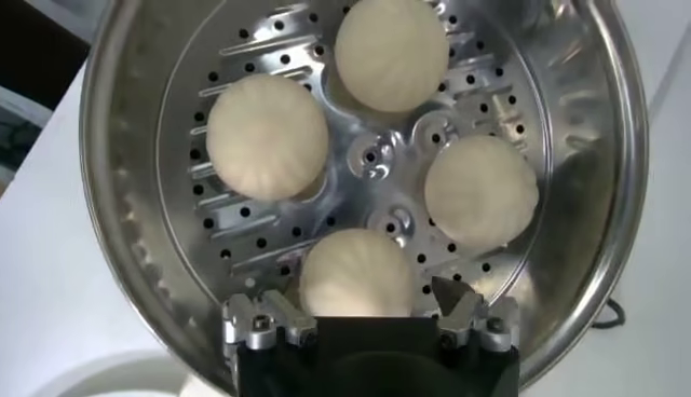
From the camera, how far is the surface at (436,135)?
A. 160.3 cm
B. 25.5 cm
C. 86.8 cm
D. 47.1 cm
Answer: B. 25.5 cm
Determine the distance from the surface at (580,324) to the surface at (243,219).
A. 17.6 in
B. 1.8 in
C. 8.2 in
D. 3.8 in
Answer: C. 8.2 in
